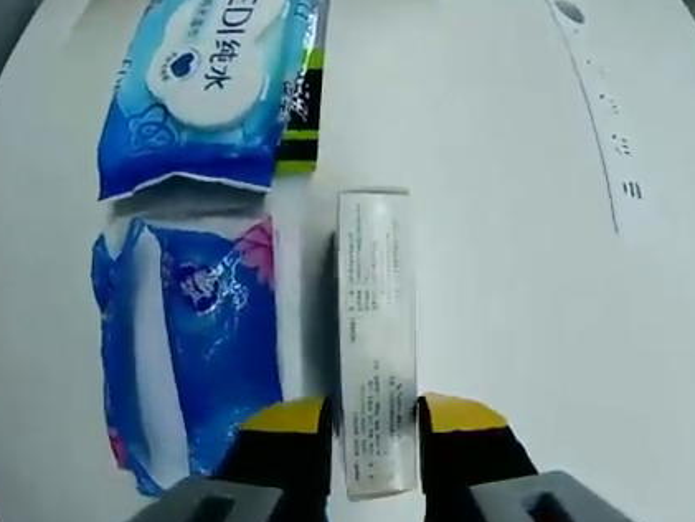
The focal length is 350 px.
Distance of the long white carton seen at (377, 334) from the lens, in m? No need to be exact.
0.12
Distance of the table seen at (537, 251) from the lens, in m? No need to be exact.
0.20
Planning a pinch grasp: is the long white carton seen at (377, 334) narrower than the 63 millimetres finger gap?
yes
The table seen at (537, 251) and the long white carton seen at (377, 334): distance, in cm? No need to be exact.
14
